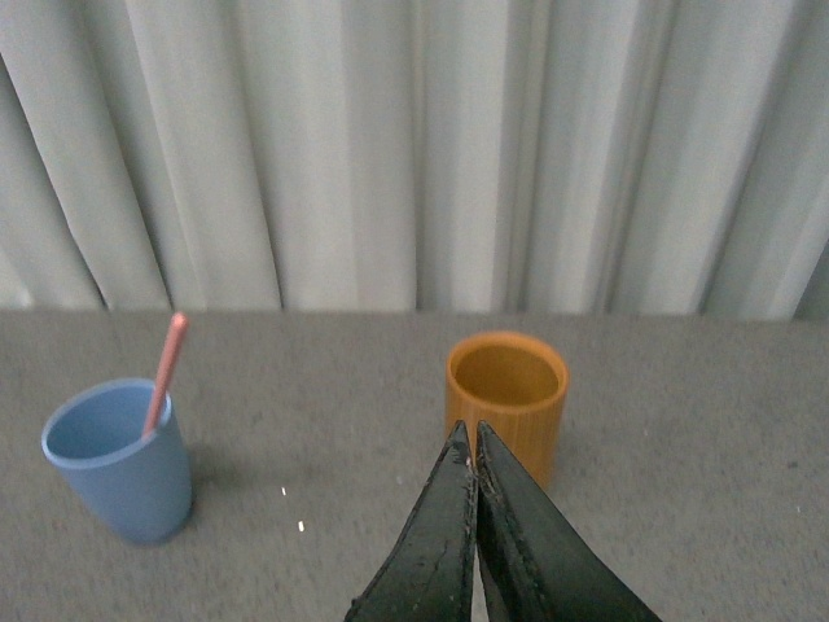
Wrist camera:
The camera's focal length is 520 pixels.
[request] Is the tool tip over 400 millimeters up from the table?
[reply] no
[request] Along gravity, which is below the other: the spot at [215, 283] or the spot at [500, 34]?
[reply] the spot at [215, 283]
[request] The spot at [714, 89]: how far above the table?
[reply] 257 millimeters
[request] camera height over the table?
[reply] 350 millimeters
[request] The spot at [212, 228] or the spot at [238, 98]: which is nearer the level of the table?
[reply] the spot at [212, 228]
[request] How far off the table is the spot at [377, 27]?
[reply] 316 millimeters
